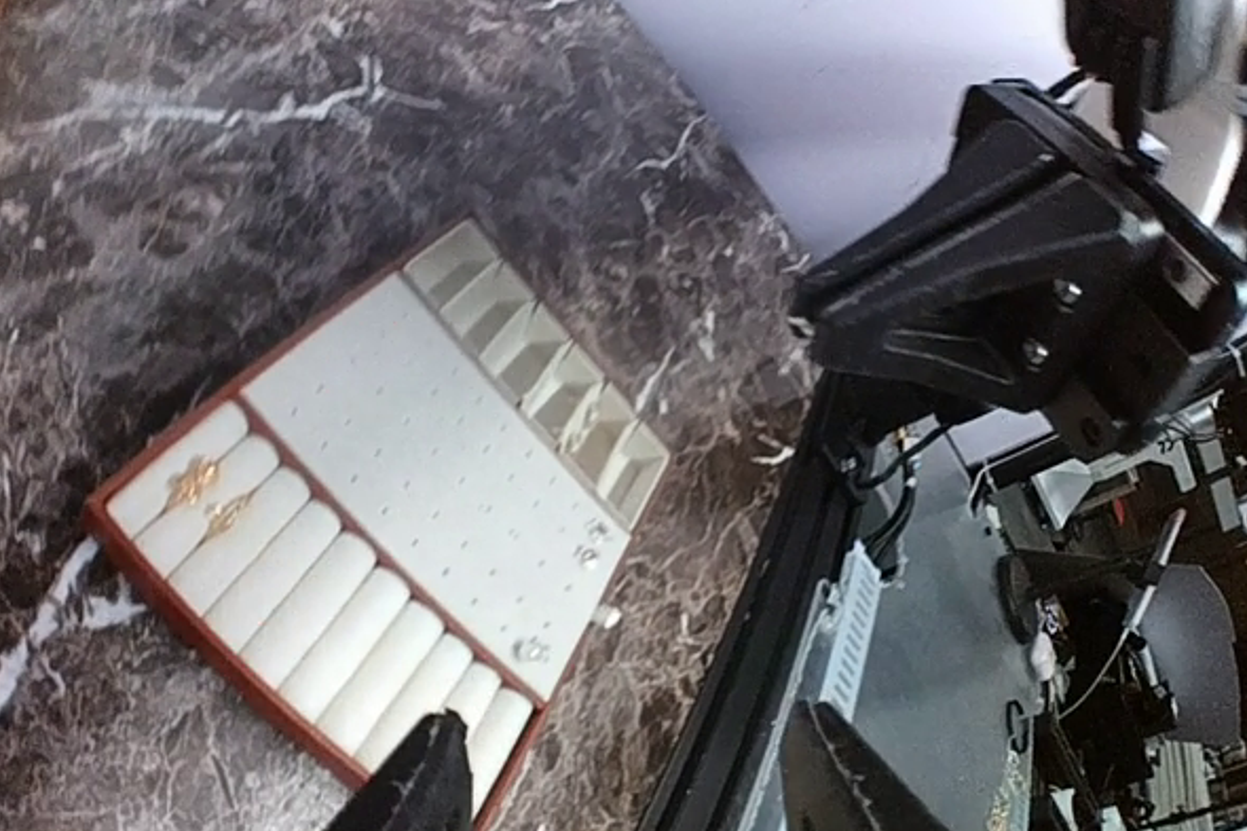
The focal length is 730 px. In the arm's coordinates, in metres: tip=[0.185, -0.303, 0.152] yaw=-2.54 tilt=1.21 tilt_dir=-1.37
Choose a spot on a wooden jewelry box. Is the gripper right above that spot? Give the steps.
Wooden jewelry box: at (383, 529)
Spot straight below the gripper: (266, 748)
Offset right in the image ≈ 0.021 m
Offset up in the image ≈ 0.075 m
Image right, in the arm's axes = (cos(yaw), sin(yaw)) = (cos(-2.54), sin(-2.54)) = (-0.824, -0.566)
Image up, in the arm's axes = (-sin(yaw), cos(yaw)) = (0.566, -0.824)
Move = offset right * image right + offset up * image up = 0.021 * (-0.824, -0.566) + 0.075 * (0.566, -0.824) = (0.025, -0.074) m
Target = tip + move = (0.185, -0.303) + (0.025, -0.074) = (0.210, -0.377) m
Distance to move = sqrt(0.025^2 + (-0.074)^2) = 0.078 m
Lined up (within 0.02 m)? 0.078 >= 0.02, so no
